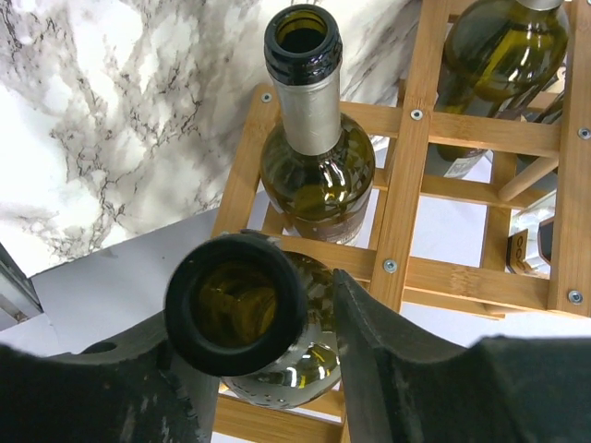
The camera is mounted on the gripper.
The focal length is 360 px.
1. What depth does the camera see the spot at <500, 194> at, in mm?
The depth of the spot at <500, 194> is 329 mm.
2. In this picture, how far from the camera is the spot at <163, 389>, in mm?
From the viewpoint of this photo, the spot at <163, 389> is 69 mm away.
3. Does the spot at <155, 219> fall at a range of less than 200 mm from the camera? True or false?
false
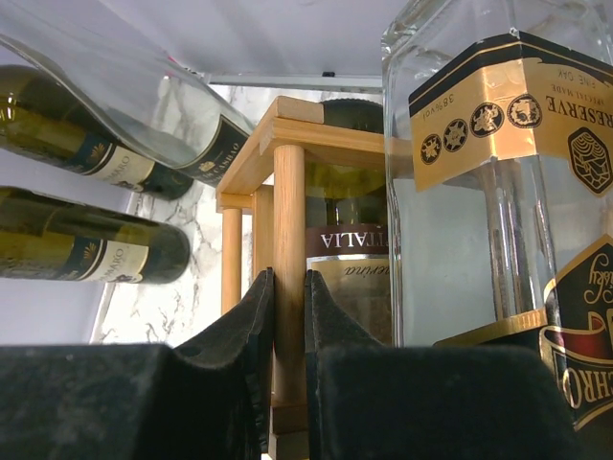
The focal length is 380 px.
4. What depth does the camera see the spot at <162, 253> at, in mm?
The depth of the spot at <162, 253> is 409 mm.
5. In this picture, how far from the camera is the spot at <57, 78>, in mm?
From the viewpoint of this photo, the spot at <57, 78> is 249 mm away.
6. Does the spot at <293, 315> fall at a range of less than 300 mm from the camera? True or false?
true
